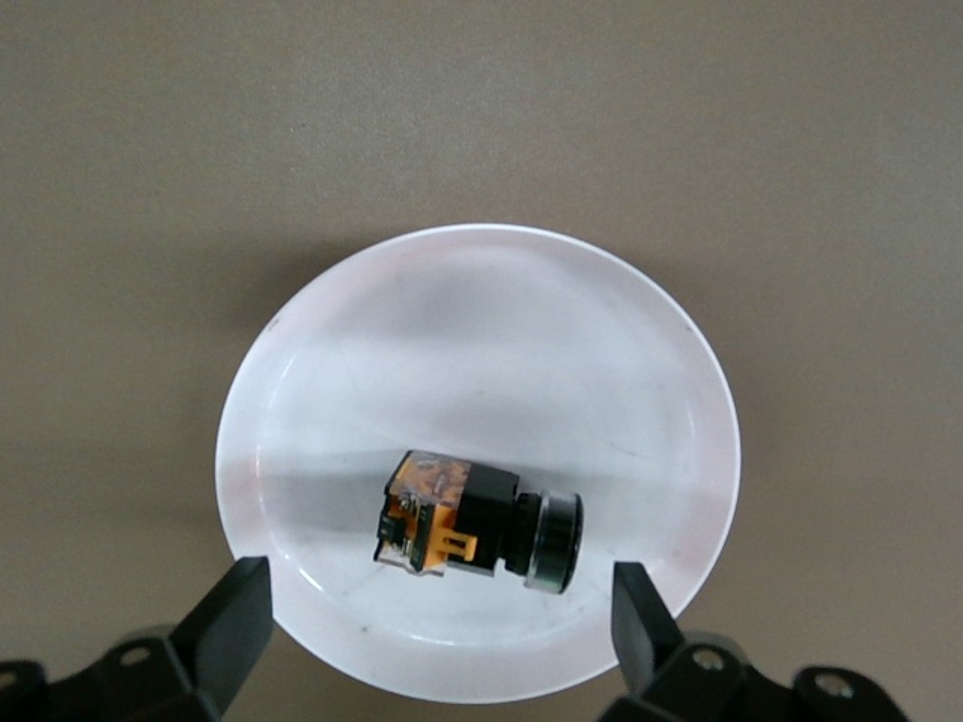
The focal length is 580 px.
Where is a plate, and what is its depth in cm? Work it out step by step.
Pixel: (506, 346)
Edges: (217, 463), (739, 463)
Apparent span = 739 − 217 = 522 px
Physical span ≈ 18.2 cm
Depth = focal length × physical span / apparent span = 580 × 18.2 / 522 = 20.2 cm
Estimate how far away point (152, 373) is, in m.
0.206
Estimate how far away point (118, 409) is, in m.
0.209
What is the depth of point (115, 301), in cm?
19.9
